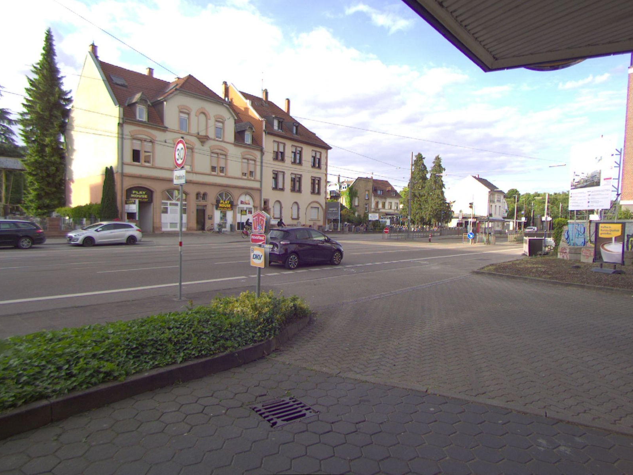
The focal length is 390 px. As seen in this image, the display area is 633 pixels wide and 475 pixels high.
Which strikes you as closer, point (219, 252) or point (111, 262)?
point (111, 262)

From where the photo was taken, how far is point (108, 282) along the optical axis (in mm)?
10153

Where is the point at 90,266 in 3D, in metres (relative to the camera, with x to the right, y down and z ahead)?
(-7.45, 0.92, 12.67)

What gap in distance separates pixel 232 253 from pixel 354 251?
700cm

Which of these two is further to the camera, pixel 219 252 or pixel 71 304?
pixel 219 252

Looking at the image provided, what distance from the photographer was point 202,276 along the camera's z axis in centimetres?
1184

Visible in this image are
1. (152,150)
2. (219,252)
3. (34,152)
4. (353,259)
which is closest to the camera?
(353,259)

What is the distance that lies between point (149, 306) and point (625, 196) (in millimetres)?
39366

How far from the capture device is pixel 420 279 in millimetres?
12213

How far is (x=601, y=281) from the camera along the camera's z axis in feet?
32.5

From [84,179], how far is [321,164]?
28.5 m

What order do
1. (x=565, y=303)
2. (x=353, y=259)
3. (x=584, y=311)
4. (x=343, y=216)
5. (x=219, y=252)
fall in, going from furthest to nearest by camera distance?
(x=343, y=216) → (x=219, y=252) → (x=353, y=259) → (x=565, y=303) → (x=584, y=311)

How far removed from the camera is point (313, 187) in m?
52.1

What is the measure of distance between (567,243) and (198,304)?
1826 cm

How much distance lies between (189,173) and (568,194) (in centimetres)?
3088

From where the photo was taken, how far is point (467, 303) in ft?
27.1

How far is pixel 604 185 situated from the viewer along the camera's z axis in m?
16.8

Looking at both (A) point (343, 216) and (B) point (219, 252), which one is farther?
(A) point (343, 216)

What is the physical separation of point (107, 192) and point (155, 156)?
17.9ft

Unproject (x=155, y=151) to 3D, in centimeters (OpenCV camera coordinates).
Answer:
(-1448, -746, 3474)

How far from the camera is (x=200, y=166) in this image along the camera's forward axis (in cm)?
3839

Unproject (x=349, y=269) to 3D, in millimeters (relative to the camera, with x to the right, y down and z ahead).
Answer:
(1227, 1158, 14558)

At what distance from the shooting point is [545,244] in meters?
23.8
